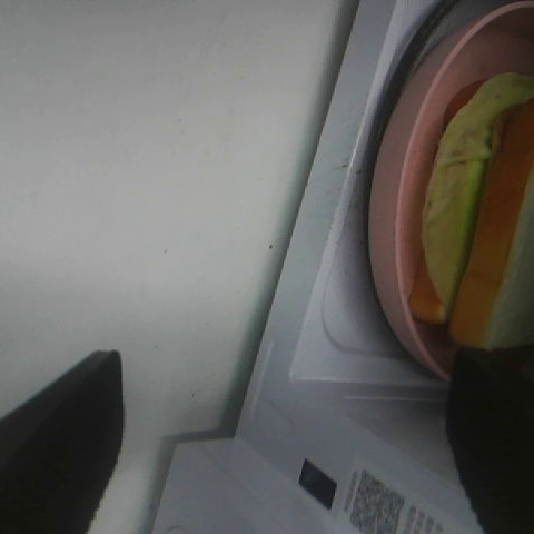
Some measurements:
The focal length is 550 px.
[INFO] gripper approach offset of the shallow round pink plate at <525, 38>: 22.6 cm
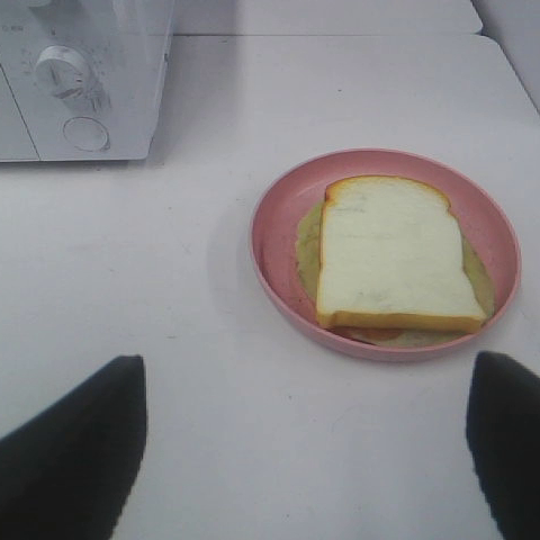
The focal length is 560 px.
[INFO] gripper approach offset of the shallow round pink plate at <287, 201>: 36.3 cm
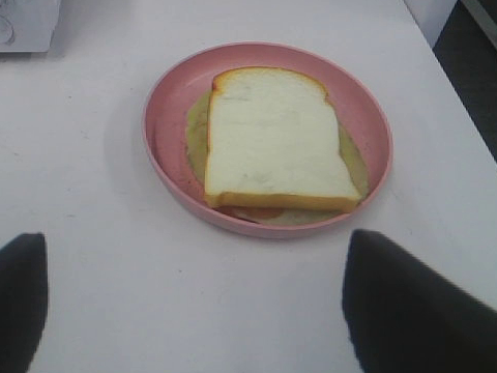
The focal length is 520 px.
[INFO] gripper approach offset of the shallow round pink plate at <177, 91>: 36.3 cm
